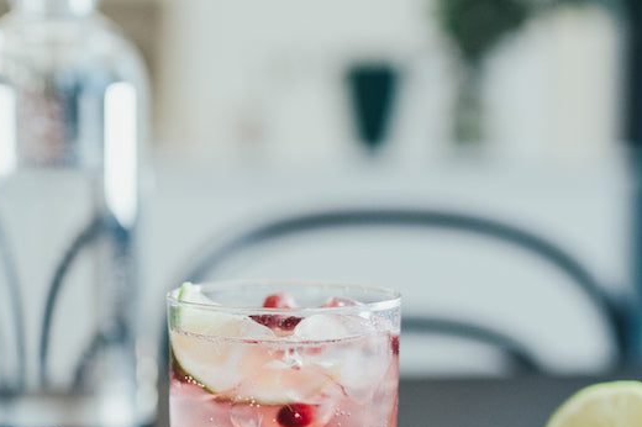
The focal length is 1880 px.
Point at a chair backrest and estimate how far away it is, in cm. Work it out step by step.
Location: (446, 284)
Edges: (215, 243), (627, 328)
Size in pixels = √((627 - 215)² + (328 - 243)²) = 421 px
Physical size ≈ 38.7 cm
Distance = focal length × physical size / size in pixels = 1880 × 38.7 / 421 = 172.8 cm
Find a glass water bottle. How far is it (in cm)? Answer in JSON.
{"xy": [57, 215], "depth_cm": 81.8}
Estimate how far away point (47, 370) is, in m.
0.82
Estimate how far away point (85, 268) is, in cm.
82.5
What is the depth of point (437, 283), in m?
1.75
